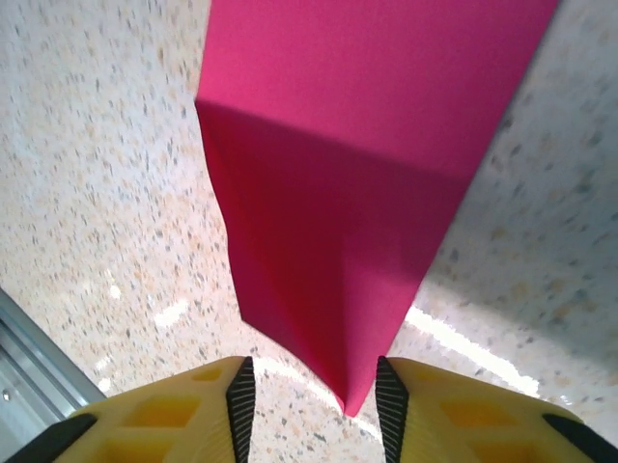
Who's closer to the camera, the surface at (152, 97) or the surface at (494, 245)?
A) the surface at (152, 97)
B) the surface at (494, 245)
B) the surface at (494, 245)
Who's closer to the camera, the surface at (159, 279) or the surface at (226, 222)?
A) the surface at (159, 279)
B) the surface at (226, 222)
B) the surface at (226, 222)
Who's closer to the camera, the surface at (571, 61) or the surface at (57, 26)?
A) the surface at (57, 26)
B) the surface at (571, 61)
B) the surface at (571, 61)
